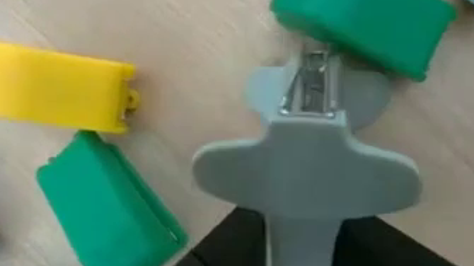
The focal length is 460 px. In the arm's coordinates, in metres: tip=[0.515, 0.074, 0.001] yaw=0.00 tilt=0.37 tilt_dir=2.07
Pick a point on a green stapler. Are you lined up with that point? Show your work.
Green stapler: at (360, 4)
Going straight down, the gripper lands at: (303, 218)
Error right in the picture ≈ 0.012 m
Error up in the picture ≈ 0.048 m
Picture right, in the arm's axes = (cos(yaw), sin(yaw)) = (cos(0.00), sin(0.00)) = (1.000, 0.000)
Picture up, in the arm's axes = (-sin(yaw), cos(yaw)) = (0.000, 1.000)
Move = error right × picture right + error up × picture up = 0.012 × (1.000, 0.000) + 0.048 × (0.000, 1.000) = (0.012, 0.048) m
Target = tip + move = (0.515, 0.074) + (0.012, 0.048) = (0.527, 0.122) m
Length of the move = √(0.012² + 0.048²) = 0.049 m
Lined up (within 0.02 m)? 0.049 ≥ 0.02, so no
